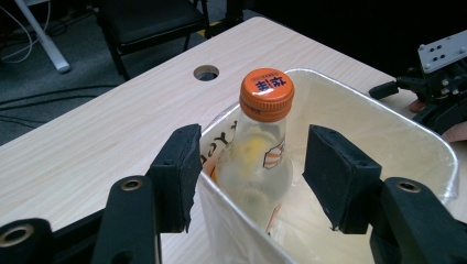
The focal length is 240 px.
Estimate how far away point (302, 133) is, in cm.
28.9
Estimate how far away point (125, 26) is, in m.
0.96
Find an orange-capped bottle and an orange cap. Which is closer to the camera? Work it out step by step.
Orange-capped bottle: at (253, 167), depth ≈ 15.3 cm
Orange cap: at (268, 90), depth ≈ 11.8 cm
Comparison: 11.8 < 15.3
Closer to the camera: orange cap
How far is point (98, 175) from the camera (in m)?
0.32
